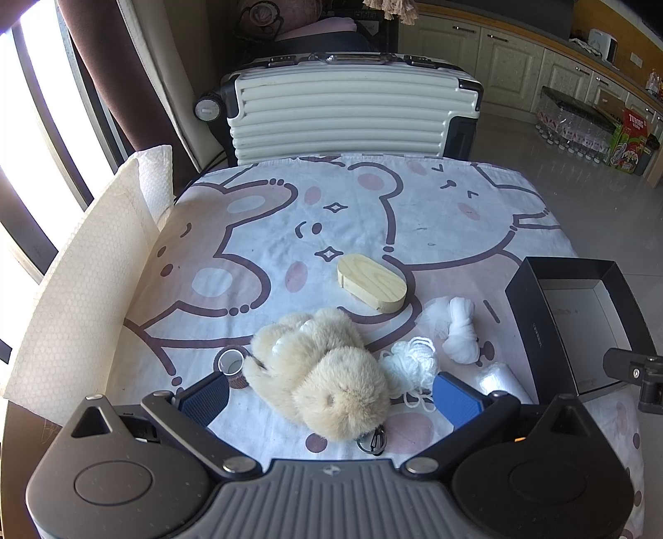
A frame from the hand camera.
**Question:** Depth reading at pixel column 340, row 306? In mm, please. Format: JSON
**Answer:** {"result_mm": 362}

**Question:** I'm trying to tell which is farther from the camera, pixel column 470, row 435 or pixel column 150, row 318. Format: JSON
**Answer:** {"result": "pixel column 150, row 318"}

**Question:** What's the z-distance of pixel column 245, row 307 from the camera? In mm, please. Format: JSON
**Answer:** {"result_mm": 372}

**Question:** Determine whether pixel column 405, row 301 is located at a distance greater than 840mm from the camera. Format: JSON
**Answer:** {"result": false}

